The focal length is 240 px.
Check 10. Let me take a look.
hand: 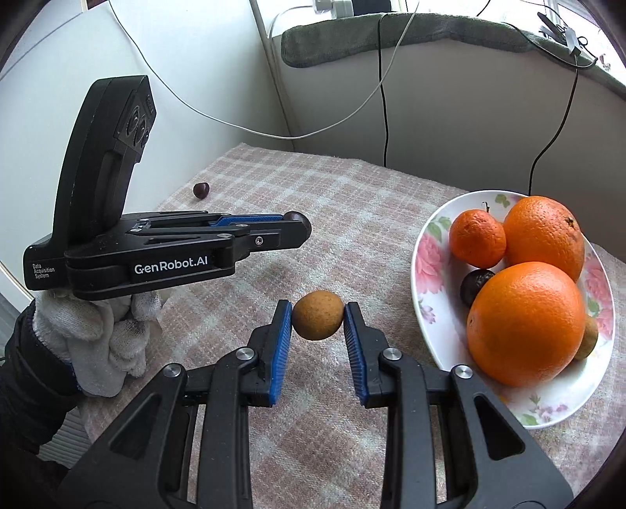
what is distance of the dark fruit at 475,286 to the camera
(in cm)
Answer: Roughly 12.0 centimeters from the viewpoint.
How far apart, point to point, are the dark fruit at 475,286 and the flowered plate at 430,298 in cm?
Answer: Close to 3.2 centimeters.
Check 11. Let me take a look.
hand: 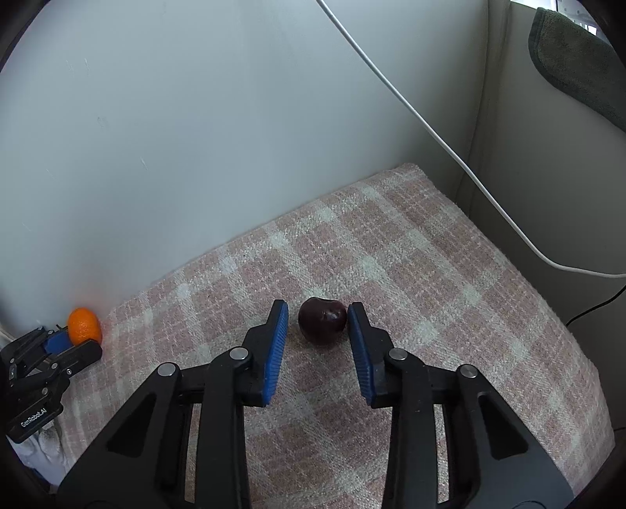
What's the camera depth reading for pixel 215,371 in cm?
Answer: The camera is 6.0 centimeters from pixel 215,371.
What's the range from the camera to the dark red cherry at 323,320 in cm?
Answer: The camera is 10.0 centimeters from the dark red cherry at 323,320.
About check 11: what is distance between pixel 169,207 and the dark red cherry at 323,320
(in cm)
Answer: About 21.1 centimeters.
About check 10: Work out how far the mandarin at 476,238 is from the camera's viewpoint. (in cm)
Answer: Depth: 11.7 centimeters.
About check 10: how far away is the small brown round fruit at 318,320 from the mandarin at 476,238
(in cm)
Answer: The distance is about 10.1 centimeters.
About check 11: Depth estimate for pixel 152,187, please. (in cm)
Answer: Maybe 19.4 centimeters.
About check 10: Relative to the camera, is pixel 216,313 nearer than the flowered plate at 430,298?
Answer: No
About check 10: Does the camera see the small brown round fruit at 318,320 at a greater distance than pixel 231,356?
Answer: Yes
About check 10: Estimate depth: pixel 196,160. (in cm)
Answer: Roughly 36.9 centimeters from the viewpoint.
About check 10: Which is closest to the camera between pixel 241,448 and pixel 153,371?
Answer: Closer: pixel 241,448
